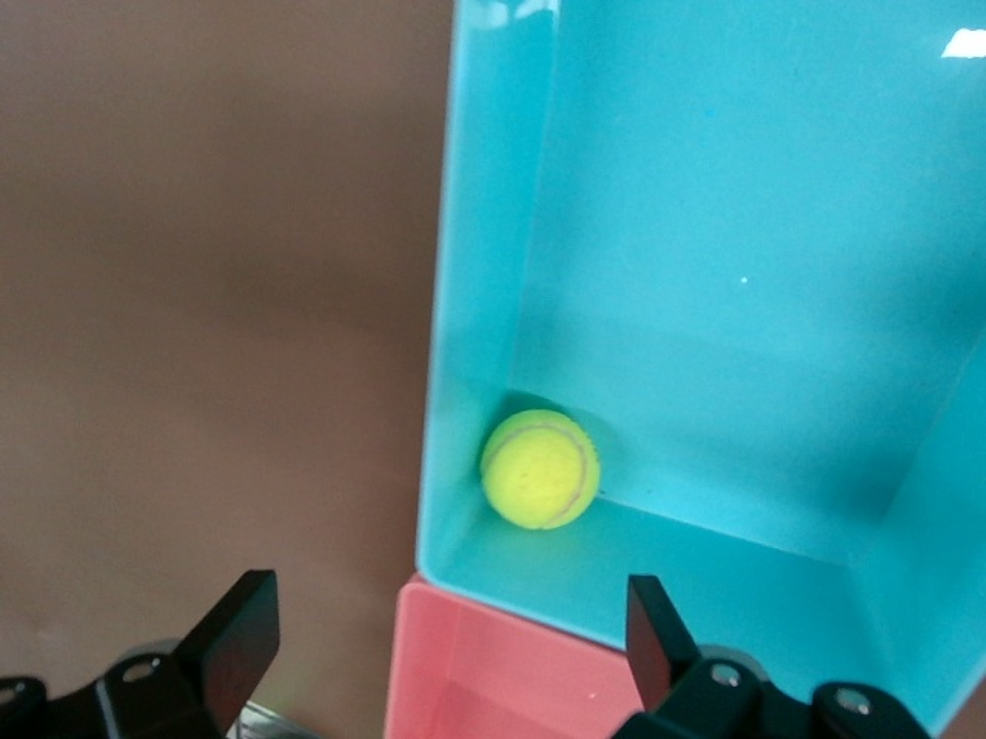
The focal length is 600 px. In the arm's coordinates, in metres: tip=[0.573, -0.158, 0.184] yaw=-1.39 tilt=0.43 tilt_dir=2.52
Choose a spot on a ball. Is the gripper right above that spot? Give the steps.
Ball: pixel (538, 470)
Going straight down, the gripper lands at: (581, 350)
Error right in the image ≈ -0.010 m
Error up in the image ≈ -0.049 m
Image right, in the arm's axes = (cos(yaw), sin(yaw)) = (cos(-1.39), sin(-1.39)) = (0.180, -0.984)
Image up, in the arm's axes = (-sin(yaw), cos(yaw)) = (0.984, 0.180)
Move = error right × image right + error up × image up = -0.010 × (0.180, -0.984) + (-0.049) × (0.984, 0.180) = (-0.050, 0.001) m
Goal = tip + move = (0.573, -0.158) + (-0.050, 0.001) = (0.523, -0.157) m
Length of the move = √((-0.050)² + 0.001²) = 0.050 m
Lined up (within 0.02 m)? 0.050 ≥ 0.02, so no
